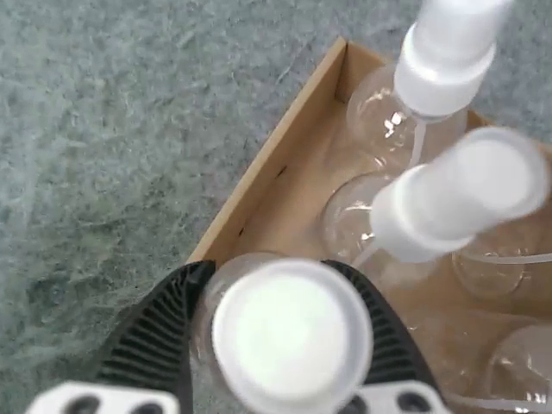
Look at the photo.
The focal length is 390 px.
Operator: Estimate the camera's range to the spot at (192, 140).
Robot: 23.5 cm
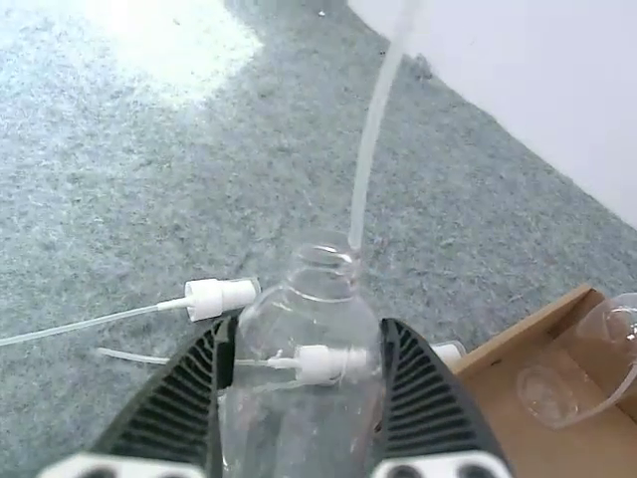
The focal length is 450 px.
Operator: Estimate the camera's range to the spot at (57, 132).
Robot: 32.3 cm
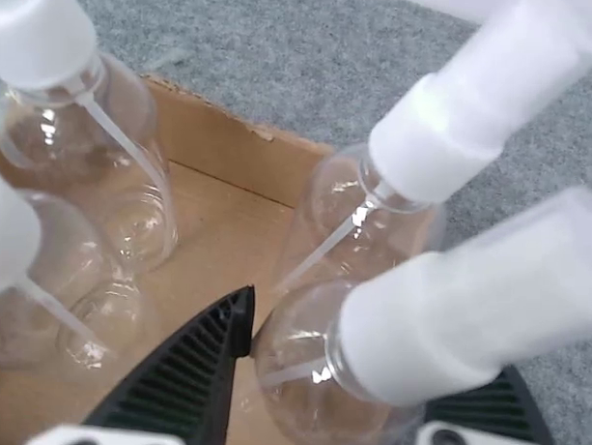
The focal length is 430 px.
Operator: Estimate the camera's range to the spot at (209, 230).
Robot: 27.6 cm
